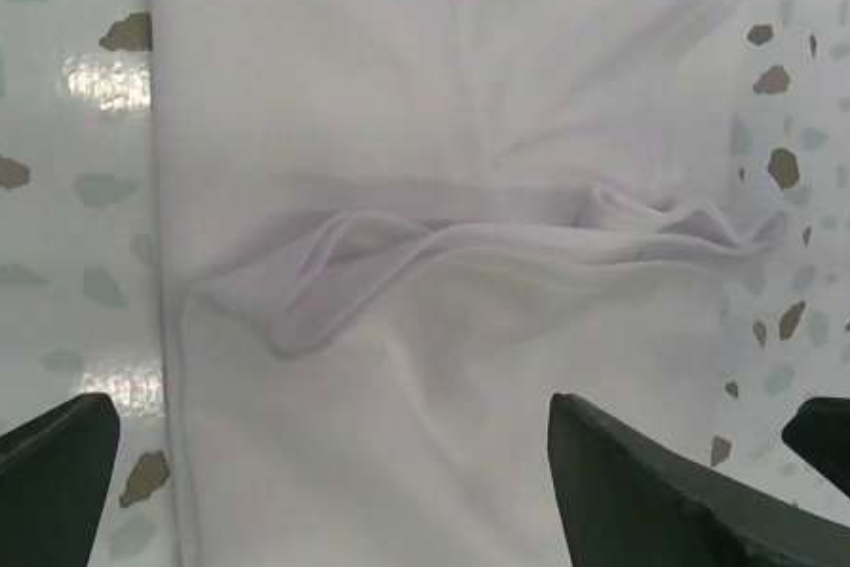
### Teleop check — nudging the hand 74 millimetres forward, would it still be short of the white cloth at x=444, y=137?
yes

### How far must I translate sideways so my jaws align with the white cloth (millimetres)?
right 34 millimetres

